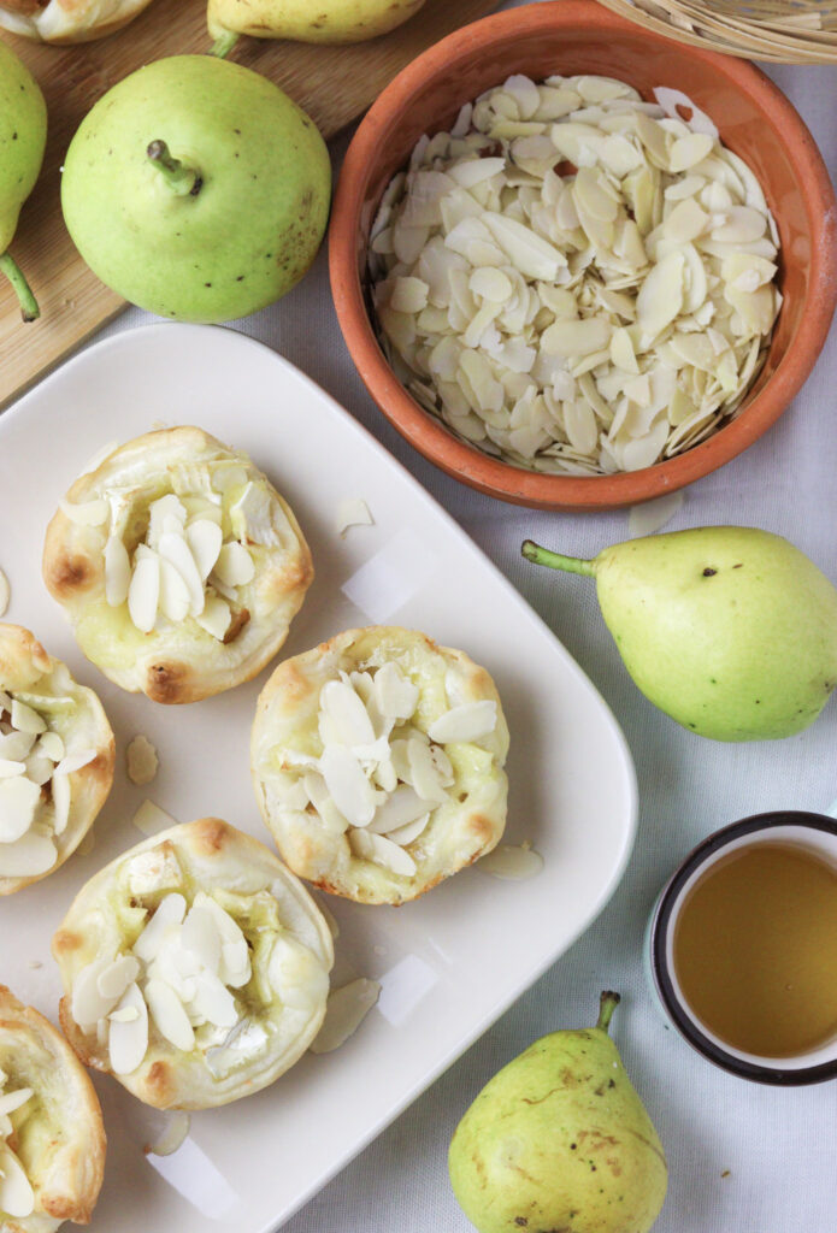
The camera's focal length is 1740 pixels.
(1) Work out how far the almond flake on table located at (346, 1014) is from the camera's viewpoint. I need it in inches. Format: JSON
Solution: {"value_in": 17.2}
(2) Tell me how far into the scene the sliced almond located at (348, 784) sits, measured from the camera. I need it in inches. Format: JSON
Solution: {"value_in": 16.6}
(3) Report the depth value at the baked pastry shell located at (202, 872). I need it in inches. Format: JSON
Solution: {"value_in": 16.6}
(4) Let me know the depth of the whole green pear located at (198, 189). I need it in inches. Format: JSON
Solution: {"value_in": 15.8}
